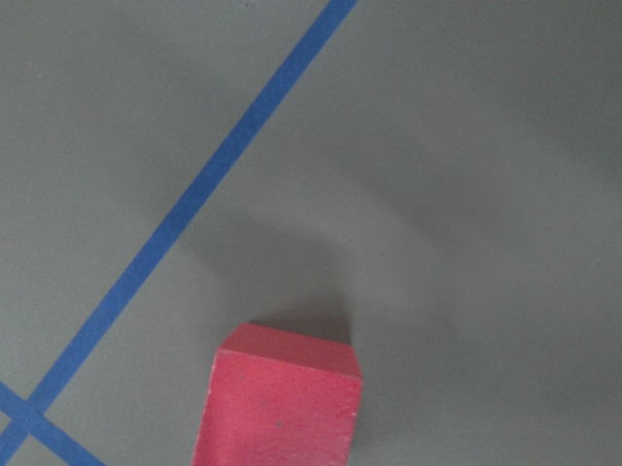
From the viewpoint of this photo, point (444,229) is 20.1 cm away.
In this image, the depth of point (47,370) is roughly 20.2 cm.
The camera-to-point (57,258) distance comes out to 20.3 cm.
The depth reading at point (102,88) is 20.3 cm.
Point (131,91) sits 20.3 cm from the camera.
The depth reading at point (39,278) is 20.3 cm.
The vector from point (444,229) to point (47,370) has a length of 18.9 cm.
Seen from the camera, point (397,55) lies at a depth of 20.2 cm.
